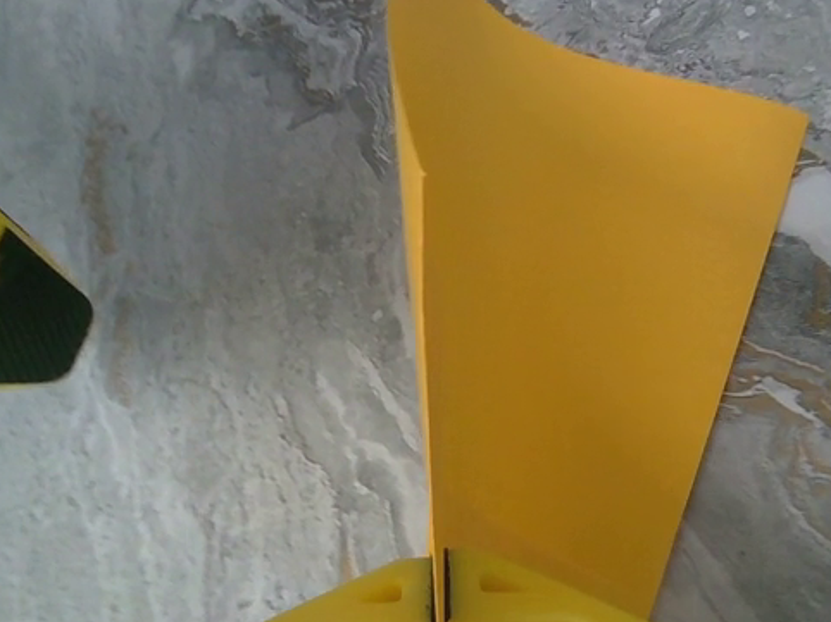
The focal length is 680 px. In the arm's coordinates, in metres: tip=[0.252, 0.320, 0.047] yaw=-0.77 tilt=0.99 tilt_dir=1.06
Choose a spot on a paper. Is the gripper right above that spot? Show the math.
Paper: at (592, 204)
Going straight down, the gripper lands at: (504, 612)
Error right in the image ≈ 0.027 m
Error up in the image ≈ 0.075 m
Image right, in the arm's axes = (cos(yaw), sin(yaw)) = (cos(-0.77), sin(-0.77)) = (0.718, -0.696)
Image up, in the arm's axes = (-sin(yaw), cos(yaw)) = (0.696, 0.718)
Move = error right × image right + error up × image up = 0.027 × (0.718, -0.696) + 0.075 × (0.696, 0.718) = (0.072, 0.035) m
Target = tip + move = (0.252, 0.320) + (0.072, 0.035) = (0.324, 0.355) m
Distance to move = √(0.072² + 0.035²) = 0.080 m
Lined up (within 0.02 m)? 0.080 ≥ 0.02, so no
